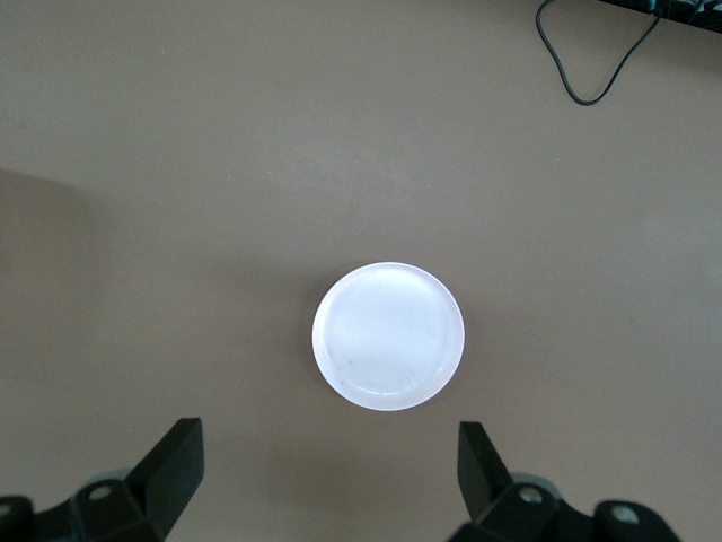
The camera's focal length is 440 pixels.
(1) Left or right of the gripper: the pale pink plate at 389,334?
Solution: Hmm, right.
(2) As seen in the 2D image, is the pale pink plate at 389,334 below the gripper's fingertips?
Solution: No.
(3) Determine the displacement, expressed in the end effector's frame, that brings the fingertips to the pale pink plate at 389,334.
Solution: Shift 4.6 cm right, 6.1 cm down and 37.3 cm forward.
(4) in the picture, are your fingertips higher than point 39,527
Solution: Yes.
